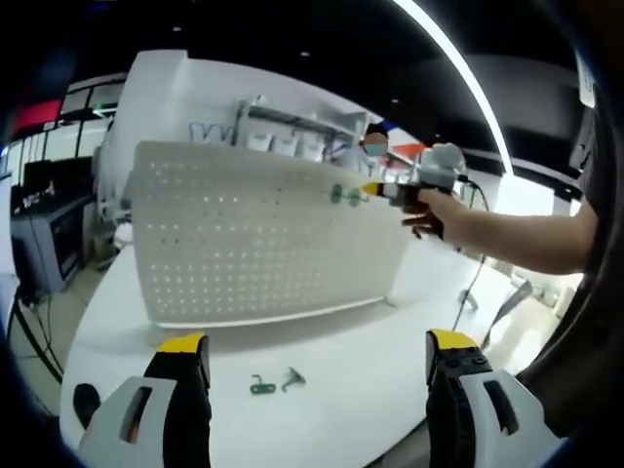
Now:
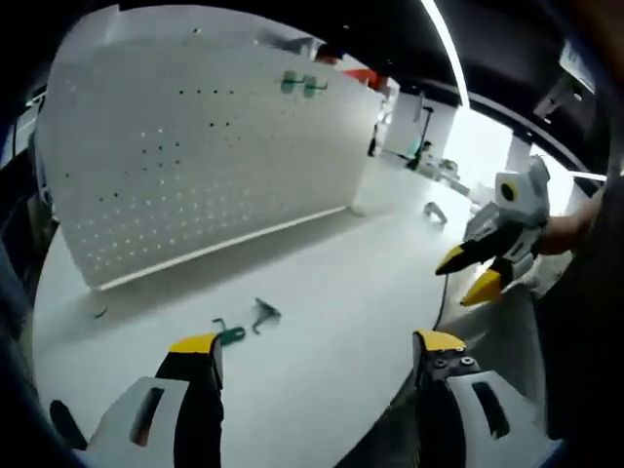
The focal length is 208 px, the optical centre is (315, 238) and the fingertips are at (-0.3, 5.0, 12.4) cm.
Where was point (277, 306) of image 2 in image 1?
[304, 375]
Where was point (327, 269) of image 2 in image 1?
[353, 352]
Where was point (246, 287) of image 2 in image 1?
[283, 356]
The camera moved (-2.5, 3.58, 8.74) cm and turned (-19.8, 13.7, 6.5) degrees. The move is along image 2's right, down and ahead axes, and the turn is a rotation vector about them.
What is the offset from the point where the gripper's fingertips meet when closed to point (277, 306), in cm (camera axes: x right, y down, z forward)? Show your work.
In image 1: (304, 375)
Lens distortion: too large to triangulate
Estimated depth: about 29.4 cm
Right of the camera: about -5.6 cm
Down from the camera: about 10.2 cm
From the fingertips = (right, down, depth) - fingertips = (-5.6, 10.2, 29.4) - (-0.3, 5.0, 12.4) = (-5.3, 5.2, 17.0) cm
If I closed now, would that point be between the fingertips? no
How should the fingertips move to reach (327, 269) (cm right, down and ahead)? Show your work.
In image 1: (353, 352)
Lens distortion: too large to triangulate
Estimated depth: about 38.6 cm
Right of the camera = (x - centre x) * depth / focal length = (327 - 315) * 38.6 / 208 = 2.2 cm
Down from the camera = (y - centre y) * depth / focal length = (269 - 238) * 38.6 / 208 = 5.8 cm
From the fingertips = (right, down, depth) - fingertips = (2.2, 5.8, 38.6) - (-0.3, 5.0, 12.4) = (2.5, 0.8, 26.2) cm
If I closed now, would that point be between the fingertips? no
